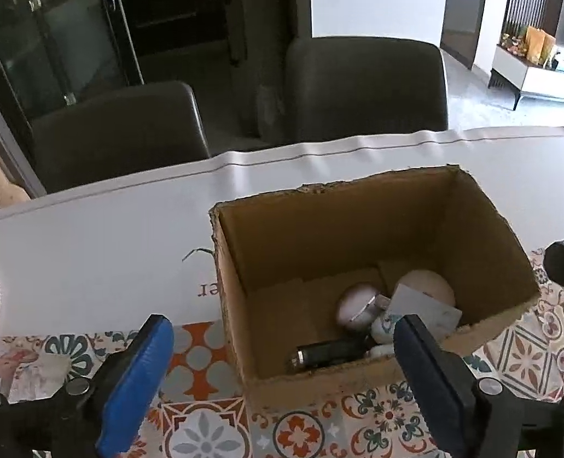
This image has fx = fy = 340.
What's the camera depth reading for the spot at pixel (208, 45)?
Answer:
2889 millimetres
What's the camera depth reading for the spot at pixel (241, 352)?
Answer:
225 millimetres
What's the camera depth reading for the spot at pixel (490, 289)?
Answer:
270 millimetres
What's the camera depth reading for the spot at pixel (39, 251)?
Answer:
456 millimetres
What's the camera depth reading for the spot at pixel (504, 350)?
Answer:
314 millimetres
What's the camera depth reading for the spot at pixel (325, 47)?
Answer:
638 millimetres
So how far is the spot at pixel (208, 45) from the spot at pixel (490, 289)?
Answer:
3334 millimetres
